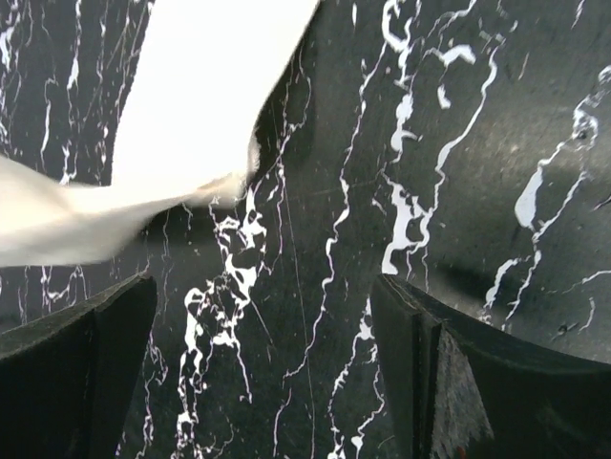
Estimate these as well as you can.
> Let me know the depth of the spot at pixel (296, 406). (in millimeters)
about 269 mm
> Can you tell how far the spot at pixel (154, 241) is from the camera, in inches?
about 12.7 in
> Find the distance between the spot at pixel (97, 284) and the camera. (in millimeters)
about 365 mm
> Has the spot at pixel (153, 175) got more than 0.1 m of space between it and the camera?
yes
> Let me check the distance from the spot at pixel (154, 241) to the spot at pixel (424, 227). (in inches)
about 8.2 in
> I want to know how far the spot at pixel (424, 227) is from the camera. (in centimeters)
about 21.9 cm
